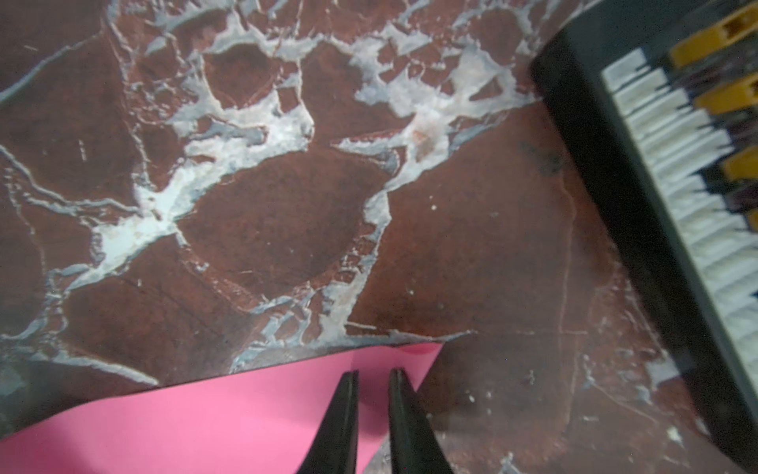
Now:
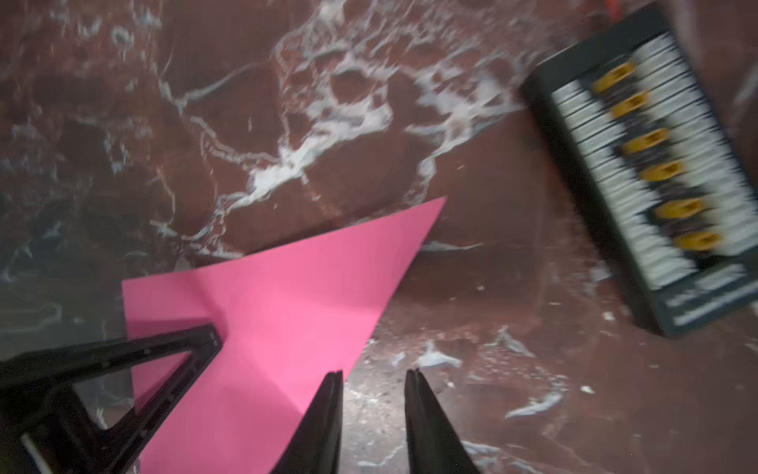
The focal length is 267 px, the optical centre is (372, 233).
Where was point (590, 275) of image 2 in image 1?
[646, 374]
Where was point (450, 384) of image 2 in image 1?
out of view
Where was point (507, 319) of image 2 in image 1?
[514, 444]
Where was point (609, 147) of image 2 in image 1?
[703, 175]
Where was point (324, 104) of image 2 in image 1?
[200, 109]
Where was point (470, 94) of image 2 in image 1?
[446, 80]
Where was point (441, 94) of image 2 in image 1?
[396, 82]
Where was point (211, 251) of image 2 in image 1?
[50, 356]
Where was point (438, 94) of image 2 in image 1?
[390, 81]
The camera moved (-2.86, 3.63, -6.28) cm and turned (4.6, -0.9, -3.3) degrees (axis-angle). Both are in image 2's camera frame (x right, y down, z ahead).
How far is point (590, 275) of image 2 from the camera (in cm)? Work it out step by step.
Match in image 1: (646, 374)
Lens distortion: small, but non-square pixels can throw off triangulation
Depth by eye ≈ 15.0 cm
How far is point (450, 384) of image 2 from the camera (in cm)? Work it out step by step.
Match in image 1: out of view, so can't triangulate
Depth by eye ≈ 15.5 cm
